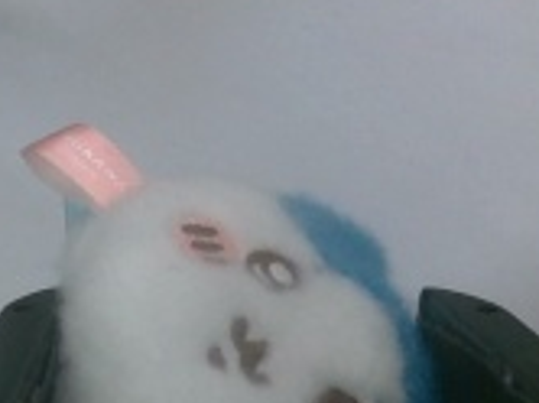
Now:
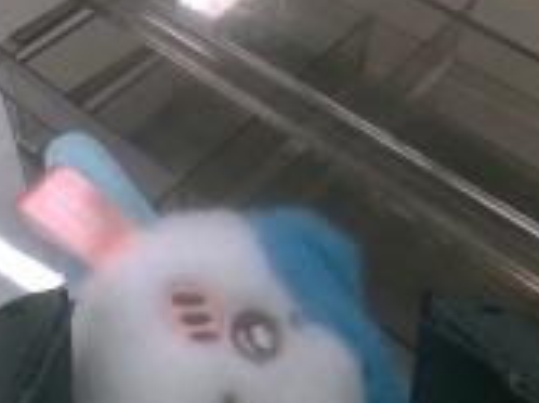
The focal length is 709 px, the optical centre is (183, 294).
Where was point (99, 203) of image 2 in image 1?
moved
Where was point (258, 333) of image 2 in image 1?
moved
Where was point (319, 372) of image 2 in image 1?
moved
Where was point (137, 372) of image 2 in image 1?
moved
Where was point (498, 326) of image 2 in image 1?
on the gripper
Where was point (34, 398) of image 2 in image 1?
on the gripper
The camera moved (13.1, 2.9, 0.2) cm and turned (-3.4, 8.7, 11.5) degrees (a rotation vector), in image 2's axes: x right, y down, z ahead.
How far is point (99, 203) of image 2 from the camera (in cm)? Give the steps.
Same point in image 1: it moved, so can't triangulate
Depth ≈ 12.0 cm
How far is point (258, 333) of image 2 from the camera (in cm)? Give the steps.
Same point in image 1: it moved, so can't triangulate
Depth ≈ 9.6 cm
